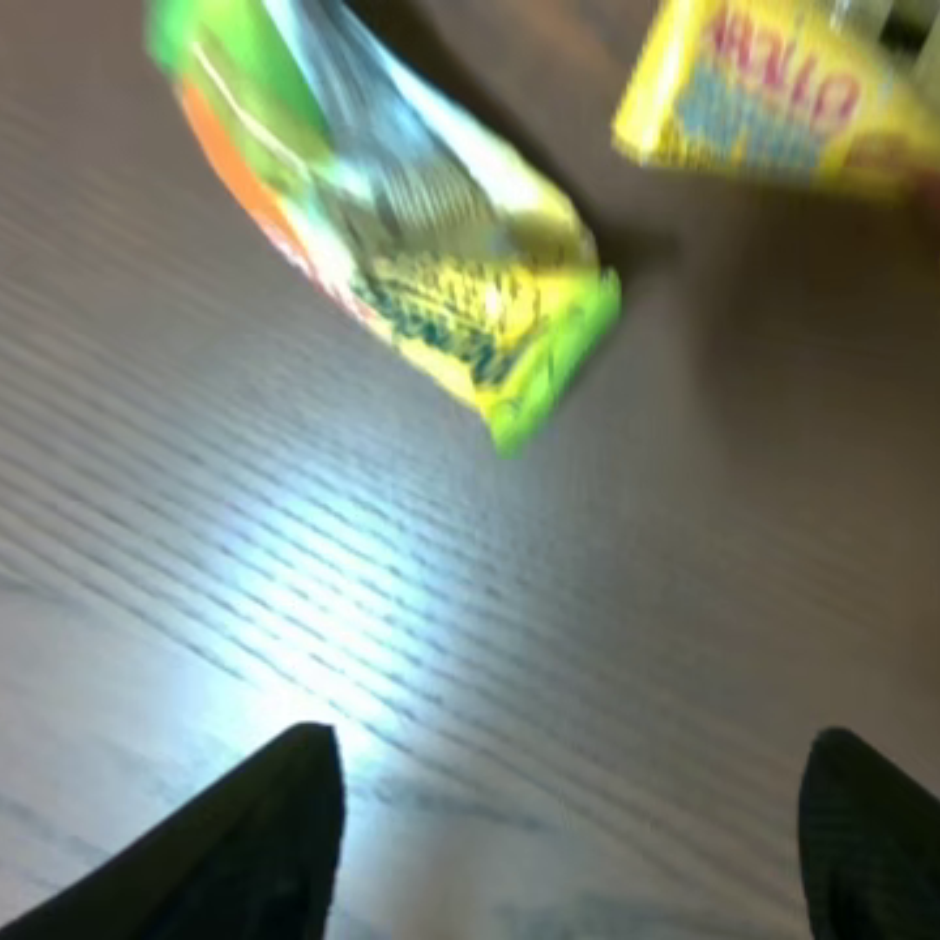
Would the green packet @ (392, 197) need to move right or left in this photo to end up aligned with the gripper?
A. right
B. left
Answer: A
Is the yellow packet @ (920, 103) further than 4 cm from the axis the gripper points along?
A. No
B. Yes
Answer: B
